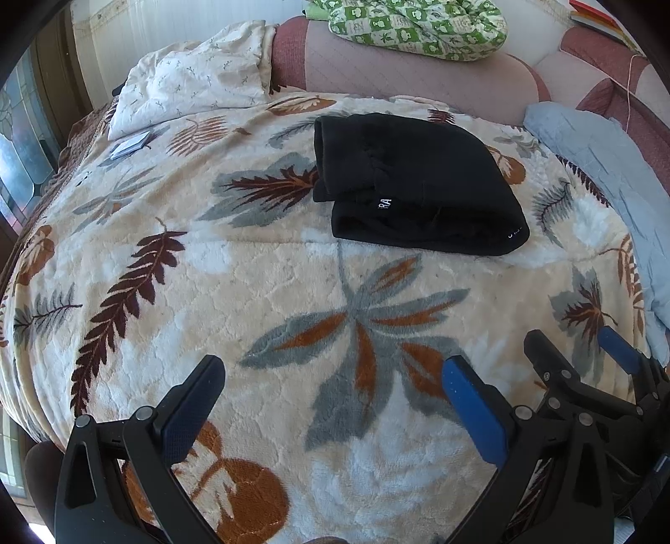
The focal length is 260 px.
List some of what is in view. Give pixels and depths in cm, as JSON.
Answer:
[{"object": "leaf-patterned blanket", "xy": [251, 272], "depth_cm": 19.3}, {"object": "pink padded headboard", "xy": [398, 70], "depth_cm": 42.2}, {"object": "white floral pillow", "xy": [193, 87], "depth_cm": 34.8}, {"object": "black pants", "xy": [414, 184], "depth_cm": 17.3}]

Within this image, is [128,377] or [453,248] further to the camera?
[453,248]

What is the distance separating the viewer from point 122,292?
17.1cm

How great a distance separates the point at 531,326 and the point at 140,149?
620mm

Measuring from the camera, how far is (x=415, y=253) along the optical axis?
0.691 feet

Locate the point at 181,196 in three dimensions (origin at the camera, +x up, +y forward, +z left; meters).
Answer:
(0.099, 0.248, 0.176)

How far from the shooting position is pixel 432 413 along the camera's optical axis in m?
0.14

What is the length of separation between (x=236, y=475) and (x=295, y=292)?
0.441 feet

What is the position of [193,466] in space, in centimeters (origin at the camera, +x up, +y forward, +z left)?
(-11.8, 11.5, 9.0)

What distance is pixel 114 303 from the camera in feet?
0.54

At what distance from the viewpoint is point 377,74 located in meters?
0.43

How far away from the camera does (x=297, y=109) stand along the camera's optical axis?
0.39 m

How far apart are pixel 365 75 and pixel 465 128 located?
25.3 cm

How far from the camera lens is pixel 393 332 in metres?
0.17

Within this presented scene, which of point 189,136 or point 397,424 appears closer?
point 397,424

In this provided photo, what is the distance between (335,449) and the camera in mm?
129

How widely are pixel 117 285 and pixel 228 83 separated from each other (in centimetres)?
43.9

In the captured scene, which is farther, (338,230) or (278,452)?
(338,230)
